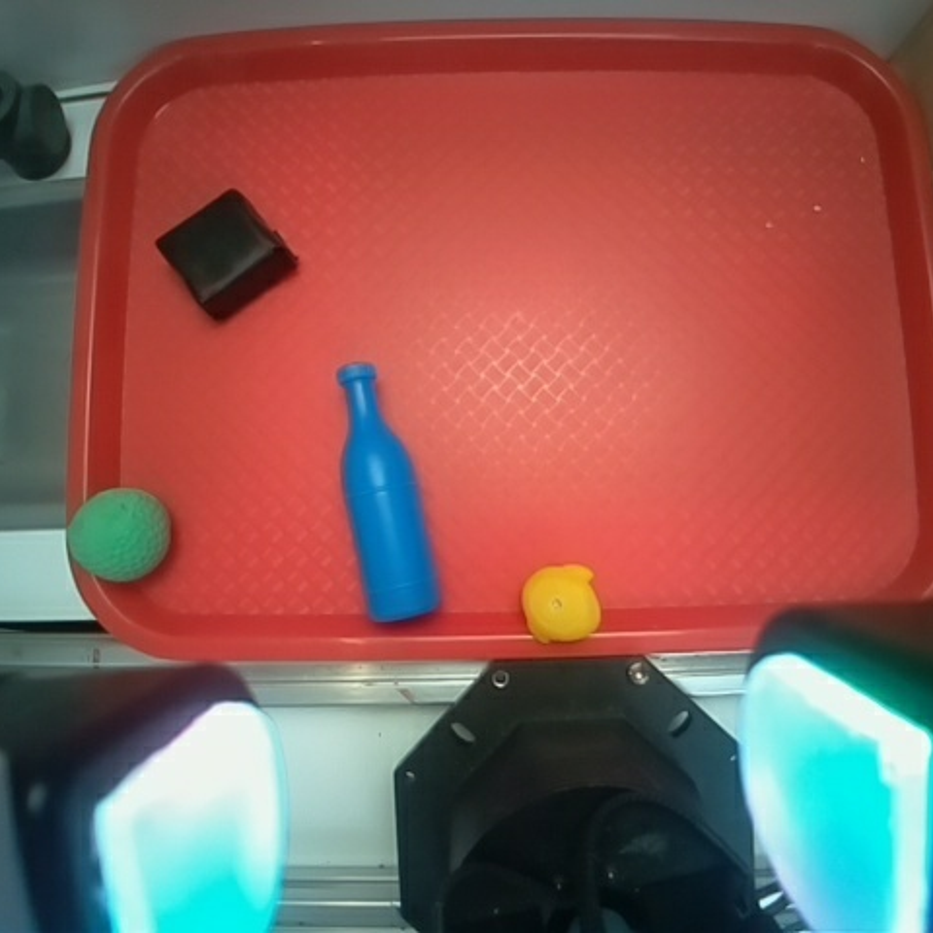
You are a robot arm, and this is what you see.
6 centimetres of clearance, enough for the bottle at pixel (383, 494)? yes
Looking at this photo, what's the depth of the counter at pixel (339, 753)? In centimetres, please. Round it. 29 centimetres
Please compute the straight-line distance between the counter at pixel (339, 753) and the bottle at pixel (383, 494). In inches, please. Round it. 5 inches
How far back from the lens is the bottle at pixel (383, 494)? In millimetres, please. 274 millimetres
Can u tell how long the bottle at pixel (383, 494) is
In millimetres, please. 115 millimetres
